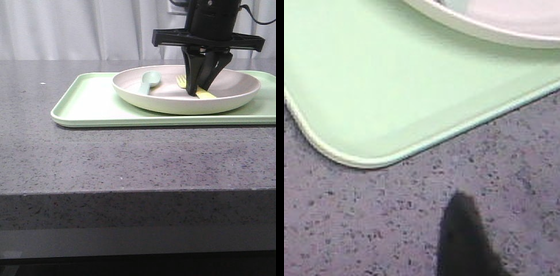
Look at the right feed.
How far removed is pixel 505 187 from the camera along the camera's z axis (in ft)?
1.155

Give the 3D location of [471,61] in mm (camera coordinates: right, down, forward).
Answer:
(27, -43, 386)

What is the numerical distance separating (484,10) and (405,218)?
144mm

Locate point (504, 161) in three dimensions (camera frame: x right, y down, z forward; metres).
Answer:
(0.042, 0.012, 0.360)

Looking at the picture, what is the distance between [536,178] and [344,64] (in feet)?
0.380

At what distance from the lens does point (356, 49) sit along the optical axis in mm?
368

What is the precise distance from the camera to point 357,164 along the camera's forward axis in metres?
0.325

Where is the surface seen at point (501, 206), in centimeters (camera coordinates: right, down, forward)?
(3.9, 3.4, 34.6)

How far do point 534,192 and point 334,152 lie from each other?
0.106 meters

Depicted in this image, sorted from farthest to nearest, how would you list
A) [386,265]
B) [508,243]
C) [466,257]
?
[508,243] → [386,265] → [466,257]

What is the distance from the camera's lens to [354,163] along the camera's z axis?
32.3cm

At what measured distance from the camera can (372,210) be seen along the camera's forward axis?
1.062 ft

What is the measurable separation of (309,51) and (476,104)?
0.094 meters

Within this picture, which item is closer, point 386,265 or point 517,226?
point 386,265

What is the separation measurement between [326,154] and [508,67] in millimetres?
125

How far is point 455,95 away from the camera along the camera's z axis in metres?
0.370

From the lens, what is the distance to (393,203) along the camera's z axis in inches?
12.95

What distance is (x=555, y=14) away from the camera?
1.374 ft

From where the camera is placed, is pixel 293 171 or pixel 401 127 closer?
pixel 293 171

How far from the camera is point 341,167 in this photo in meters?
0.331

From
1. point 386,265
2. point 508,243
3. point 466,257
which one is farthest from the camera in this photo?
point 508,243

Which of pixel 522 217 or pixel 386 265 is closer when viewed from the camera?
pixel 386 265

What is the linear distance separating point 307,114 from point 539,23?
15.7cm
